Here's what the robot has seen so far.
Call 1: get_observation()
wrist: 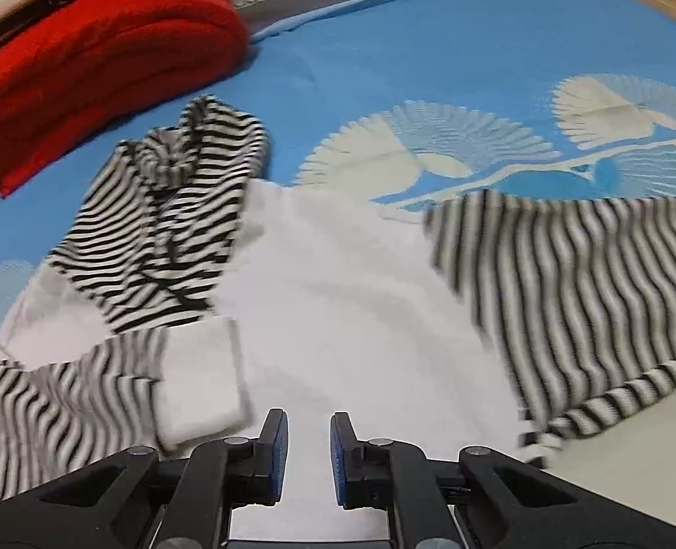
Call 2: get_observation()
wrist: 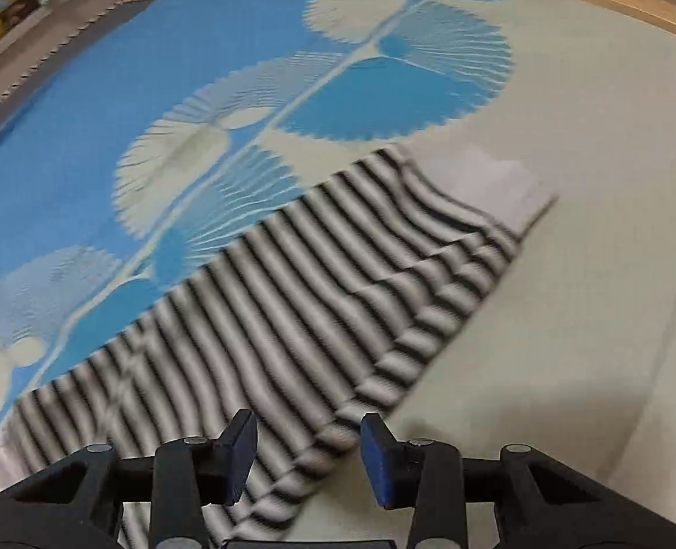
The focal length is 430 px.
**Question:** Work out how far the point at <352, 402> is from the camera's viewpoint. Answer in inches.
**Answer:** Around 8.2 in.

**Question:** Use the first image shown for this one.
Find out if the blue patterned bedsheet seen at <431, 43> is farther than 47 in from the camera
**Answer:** No.

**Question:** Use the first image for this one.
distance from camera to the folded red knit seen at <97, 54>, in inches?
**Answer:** Around 23.0 in.

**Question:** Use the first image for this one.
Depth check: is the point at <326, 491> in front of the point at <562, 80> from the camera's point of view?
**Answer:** Yes.

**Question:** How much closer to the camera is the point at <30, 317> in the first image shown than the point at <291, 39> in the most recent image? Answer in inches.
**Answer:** 2.6 in.

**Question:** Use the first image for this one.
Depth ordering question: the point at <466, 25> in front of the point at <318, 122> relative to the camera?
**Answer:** No.

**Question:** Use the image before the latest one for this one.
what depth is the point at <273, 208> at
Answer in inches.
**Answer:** Around 15.9 in.

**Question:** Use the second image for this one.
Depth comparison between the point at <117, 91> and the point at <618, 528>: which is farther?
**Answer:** The point at <117, 91>.

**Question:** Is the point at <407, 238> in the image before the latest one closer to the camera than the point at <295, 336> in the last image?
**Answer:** No.

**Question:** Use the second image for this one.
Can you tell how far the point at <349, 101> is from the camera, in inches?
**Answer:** Around 14.5 in.

